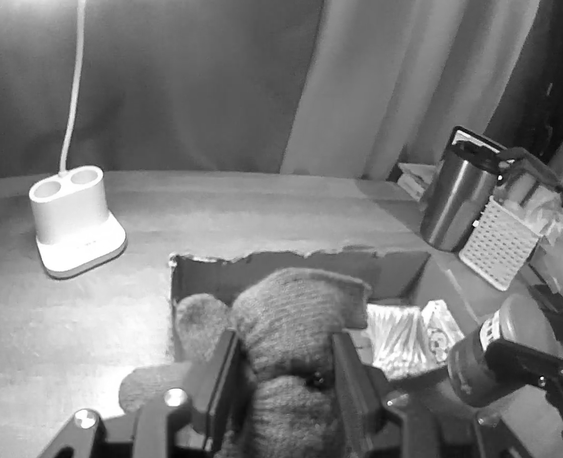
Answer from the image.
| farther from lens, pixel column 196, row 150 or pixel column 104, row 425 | pixel column 196, row 150 |
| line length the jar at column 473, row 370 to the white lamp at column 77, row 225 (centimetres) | 38.5 |
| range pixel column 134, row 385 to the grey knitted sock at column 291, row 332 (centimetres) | 6.6 |
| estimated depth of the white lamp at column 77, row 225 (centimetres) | 29.0 |
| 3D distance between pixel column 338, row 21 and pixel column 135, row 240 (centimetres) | 40.5 |
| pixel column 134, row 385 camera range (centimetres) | 9.8 |
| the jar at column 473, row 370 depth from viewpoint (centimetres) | 14.8 |
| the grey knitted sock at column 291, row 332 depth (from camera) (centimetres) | 11.1 |
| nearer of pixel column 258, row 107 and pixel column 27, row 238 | pixel column 27, row 238 |
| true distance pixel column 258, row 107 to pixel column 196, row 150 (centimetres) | 12.0 |
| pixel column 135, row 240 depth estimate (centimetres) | 33.5 |
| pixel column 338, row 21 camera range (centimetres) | 37.2 |
